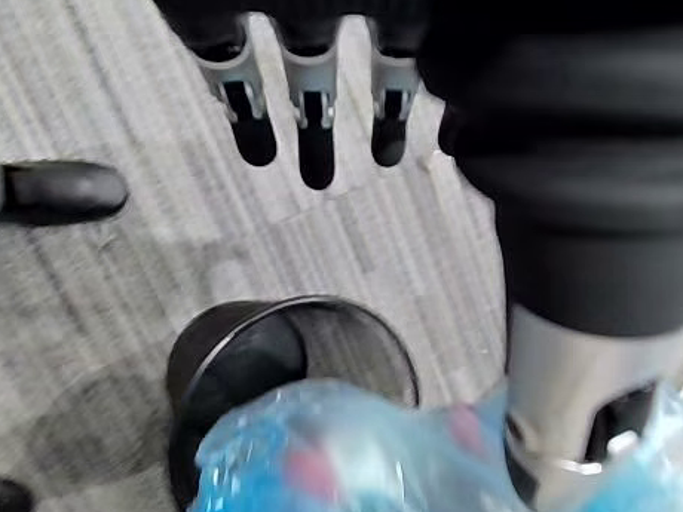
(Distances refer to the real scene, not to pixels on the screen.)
distance between the point at [199, 310] and the point at [377, 37] = 49 centimetres.
the point at [321, 79] camera depth = 14 centimetres.
distance between the point at [321, 79] and the point at [196, 299] = 47 centimetres.
the point at [110, 212] to the point at [83, 511] straight line = 33 centimetres.
the point at [110, 212] camera distance = 52 centimetres.
front-most of the point at [377, 37], the point at [196, 299] = The point at [377, 37].
viewer distance to the point at [199, 310] = 56 centimetres.
distance camera to the point at [83, 511] = 51 centimetres.
